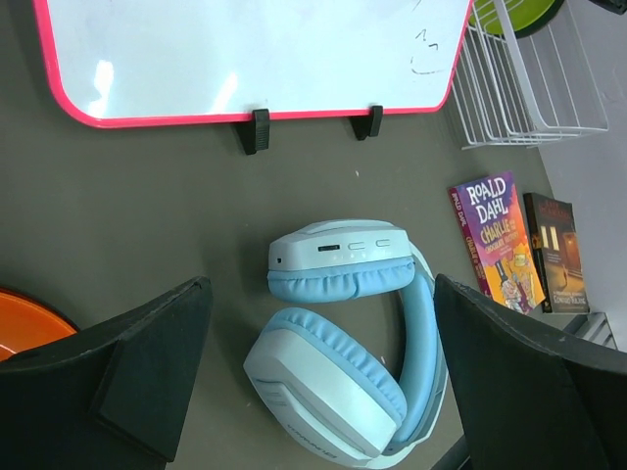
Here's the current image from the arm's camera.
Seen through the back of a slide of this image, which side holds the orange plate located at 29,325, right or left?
right
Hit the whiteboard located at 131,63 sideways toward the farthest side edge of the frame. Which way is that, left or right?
right
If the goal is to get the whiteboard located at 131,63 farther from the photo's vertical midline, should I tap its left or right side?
right
